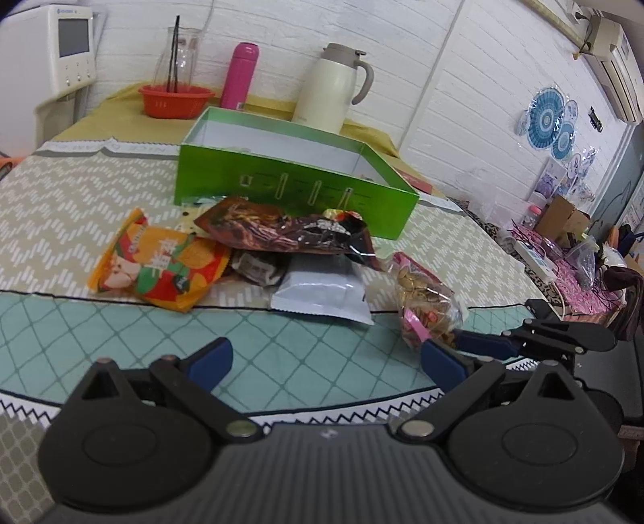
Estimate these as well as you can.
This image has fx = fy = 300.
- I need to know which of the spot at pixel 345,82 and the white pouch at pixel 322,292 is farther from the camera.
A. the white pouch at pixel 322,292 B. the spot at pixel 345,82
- B.
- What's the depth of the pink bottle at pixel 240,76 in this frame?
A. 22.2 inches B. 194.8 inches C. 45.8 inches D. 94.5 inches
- A.
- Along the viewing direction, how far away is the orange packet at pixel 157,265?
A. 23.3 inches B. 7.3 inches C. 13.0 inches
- B.
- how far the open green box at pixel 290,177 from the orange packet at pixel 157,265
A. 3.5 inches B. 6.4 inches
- B.
